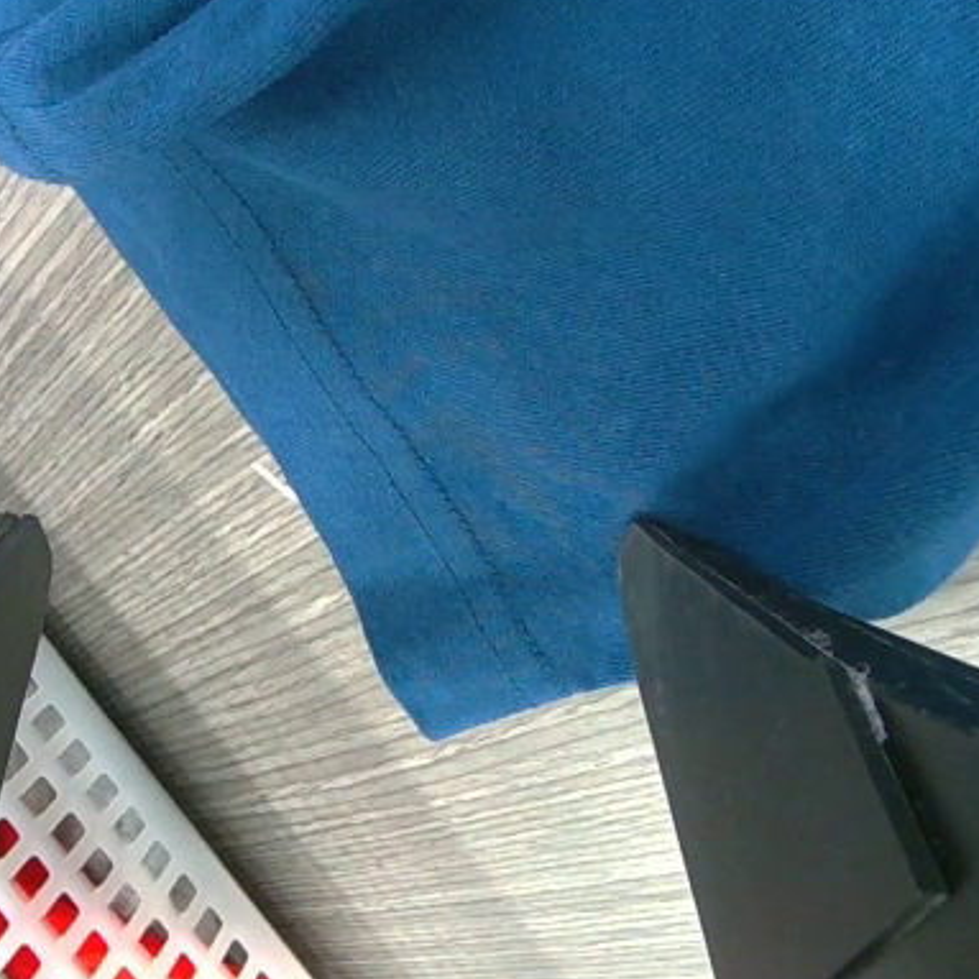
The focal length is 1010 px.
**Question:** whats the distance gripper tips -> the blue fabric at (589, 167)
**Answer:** 6.4 cm

